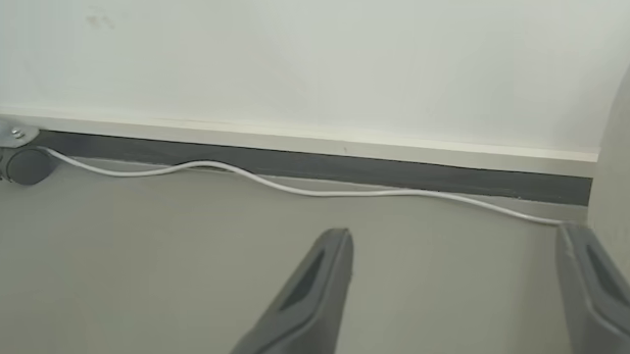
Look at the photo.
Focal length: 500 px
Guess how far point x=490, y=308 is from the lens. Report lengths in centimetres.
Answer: 47.0 cm.
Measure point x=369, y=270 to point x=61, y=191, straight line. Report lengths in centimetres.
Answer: 47.7 cm.
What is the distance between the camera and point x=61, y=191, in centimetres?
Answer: 79.9 cm.
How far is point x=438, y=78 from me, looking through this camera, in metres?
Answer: 0.518 m.
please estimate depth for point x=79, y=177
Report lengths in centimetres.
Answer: 81.8 cm.
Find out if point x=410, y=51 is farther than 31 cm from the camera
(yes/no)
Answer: Yes.
